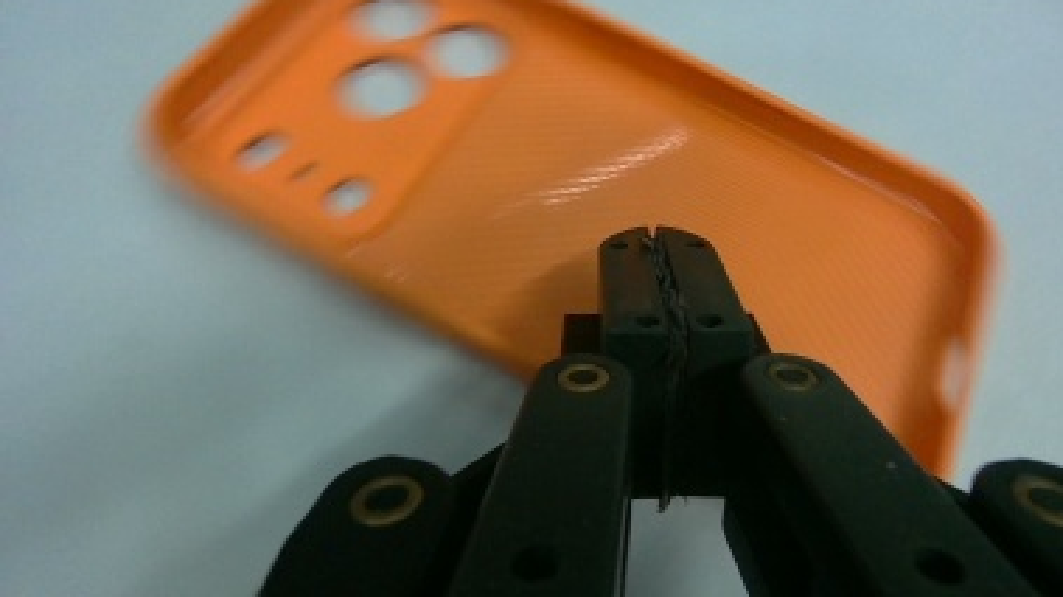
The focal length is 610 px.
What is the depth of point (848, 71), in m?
0.15
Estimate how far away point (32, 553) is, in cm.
9.0
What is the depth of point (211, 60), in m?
0.13
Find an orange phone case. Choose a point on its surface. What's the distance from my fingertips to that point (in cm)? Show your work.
Where the fingertips would meet: at (646, 302), depth ≈ 11.4 cm
Orange phone case: at (455, 191), depth ≈ 12.3 cm
Forward = object depth - fingertip depth = 12.3 - 11.4 = 0.9 cm
Right of the fingertips ≈ -3.8 cm
Down from the fingertips ≈ -2.2 cm
Straight-line distance = √(forward² + right² + down²) = √(0.9² + (-3.8)² + (-2.2)²) = 4.5 cm
